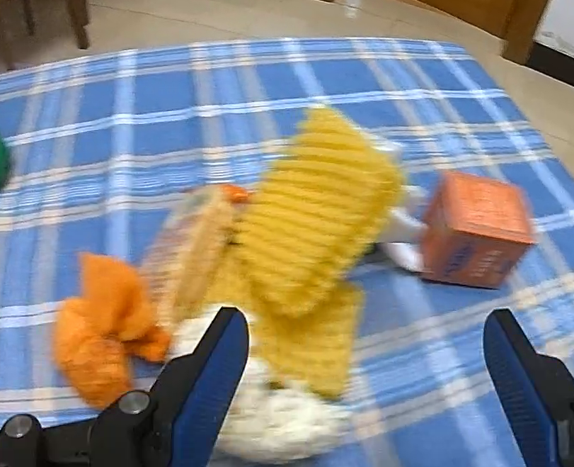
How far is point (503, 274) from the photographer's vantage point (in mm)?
214

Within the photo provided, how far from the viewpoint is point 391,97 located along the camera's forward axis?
337mm

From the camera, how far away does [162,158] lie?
0.918ft

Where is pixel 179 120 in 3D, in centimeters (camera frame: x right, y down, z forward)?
(-8.1, -8.1, 30.6)

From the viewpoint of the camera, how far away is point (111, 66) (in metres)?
0.347

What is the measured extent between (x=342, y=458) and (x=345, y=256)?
0.090 m

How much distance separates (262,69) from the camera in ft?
1.155

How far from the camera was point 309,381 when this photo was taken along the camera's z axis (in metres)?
0.183

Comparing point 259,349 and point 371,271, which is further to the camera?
point 371,271

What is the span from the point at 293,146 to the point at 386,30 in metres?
1.637

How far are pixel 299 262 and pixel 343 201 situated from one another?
30 mm

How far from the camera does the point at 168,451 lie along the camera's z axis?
71mm

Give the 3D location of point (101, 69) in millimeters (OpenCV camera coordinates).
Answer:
(-171, -139, 344)

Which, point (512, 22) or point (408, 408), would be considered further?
point (512, 22)

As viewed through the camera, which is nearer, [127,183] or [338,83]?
[127,183]

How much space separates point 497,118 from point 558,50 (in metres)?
1.567

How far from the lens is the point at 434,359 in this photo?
20.2 cm

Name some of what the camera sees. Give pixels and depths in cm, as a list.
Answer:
- pale crumpled wad (277,414): 14.8 cm
